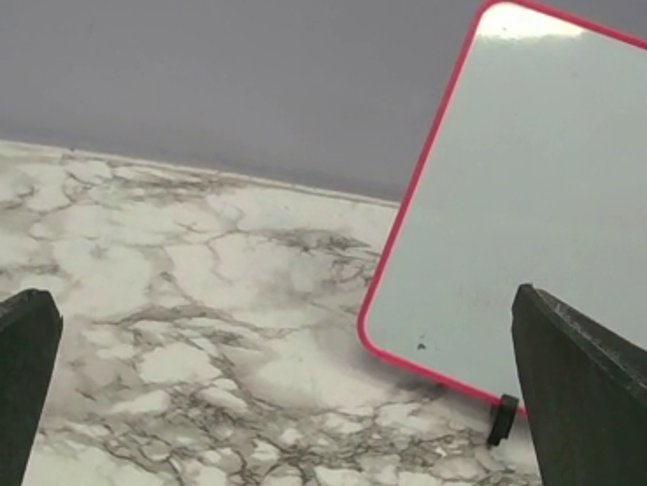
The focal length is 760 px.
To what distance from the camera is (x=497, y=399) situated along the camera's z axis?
0.573 metres

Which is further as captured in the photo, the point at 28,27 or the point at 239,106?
the point at 239,106

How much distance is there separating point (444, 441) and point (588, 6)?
1.366 feet

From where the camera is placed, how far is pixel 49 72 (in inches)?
27.24

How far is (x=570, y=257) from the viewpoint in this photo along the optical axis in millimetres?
573

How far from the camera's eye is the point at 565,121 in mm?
574

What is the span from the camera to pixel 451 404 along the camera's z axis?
0.599 m

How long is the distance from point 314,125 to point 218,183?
0.111 m

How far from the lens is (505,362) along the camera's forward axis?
1.883 ft

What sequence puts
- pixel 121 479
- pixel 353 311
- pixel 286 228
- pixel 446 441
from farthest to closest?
pixel 286 228 → pixel 353 311 → pixel 446 441 → pixel 121 479

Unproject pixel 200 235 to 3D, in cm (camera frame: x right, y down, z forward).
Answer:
(-11.0, -0.7, 68.1)

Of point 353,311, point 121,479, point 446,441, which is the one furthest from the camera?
point 353,311

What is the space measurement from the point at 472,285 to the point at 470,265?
0.048 feet

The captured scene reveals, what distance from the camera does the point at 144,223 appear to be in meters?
0.672

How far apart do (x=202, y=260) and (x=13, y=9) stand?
27.5 cm

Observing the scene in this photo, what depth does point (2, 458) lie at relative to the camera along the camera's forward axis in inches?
4.78

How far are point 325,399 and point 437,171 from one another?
19.1 cm

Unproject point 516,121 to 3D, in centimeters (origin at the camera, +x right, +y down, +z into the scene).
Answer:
(14.7, -9.3, 57.7)

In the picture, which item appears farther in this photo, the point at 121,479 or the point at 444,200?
the point at 444,200

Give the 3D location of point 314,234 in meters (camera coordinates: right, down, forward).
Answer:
(-0.008, -0.009, 0.725)

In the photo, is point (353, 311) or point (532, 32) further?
point (353, 311)

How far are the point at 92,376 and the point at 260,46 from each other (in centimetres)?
33.4

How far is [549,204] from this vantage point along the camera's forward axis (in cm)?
57.5
